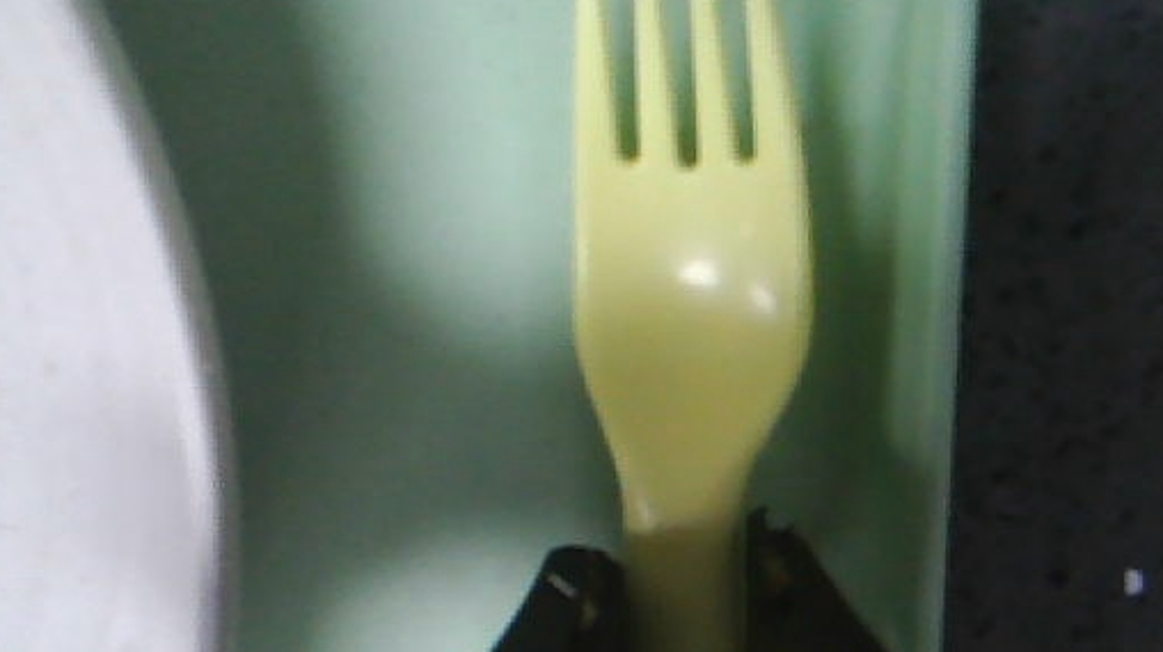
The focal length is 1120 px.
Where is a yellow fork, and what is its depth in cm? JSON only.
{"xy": [694, 280], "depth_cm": 10.9}
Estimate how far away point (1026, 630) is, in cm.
13.5
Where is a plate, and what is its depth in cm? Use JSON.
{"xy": [78, 499], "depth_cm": 13.1}
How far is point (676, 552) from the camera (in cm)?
10.9
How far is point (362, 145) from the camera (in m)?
0.122
